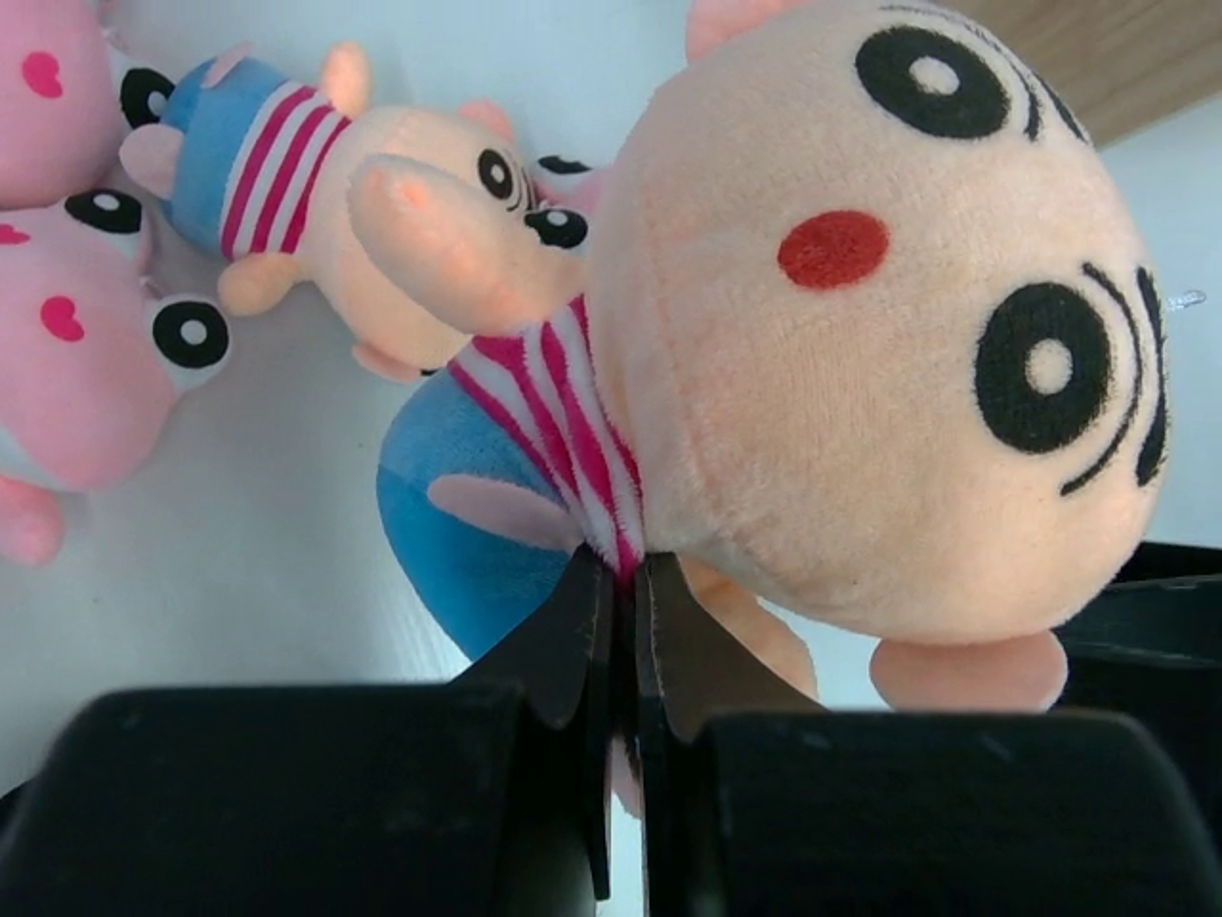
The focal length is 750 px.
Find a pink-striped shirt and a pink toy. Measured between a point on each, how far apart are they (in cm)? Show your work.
Pink-striped shirt: at (531, 381), depth ≈ 13.2 cm
Pink toy: at (100, 362), depth ≈ 28.0 cm
Difference in the image plane ≈ 18.3 cm
Depth difference = 28.0 - 13.2 = 14.8 cm
Straight-line distance = √(difference in the image plane² + depth difference²) = √(18.3² + 14.8²) = 23.5 cm
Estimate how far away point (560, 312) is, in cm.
13.1
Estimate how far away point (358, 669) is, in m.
0.379
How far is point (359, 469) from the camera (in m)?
0.382
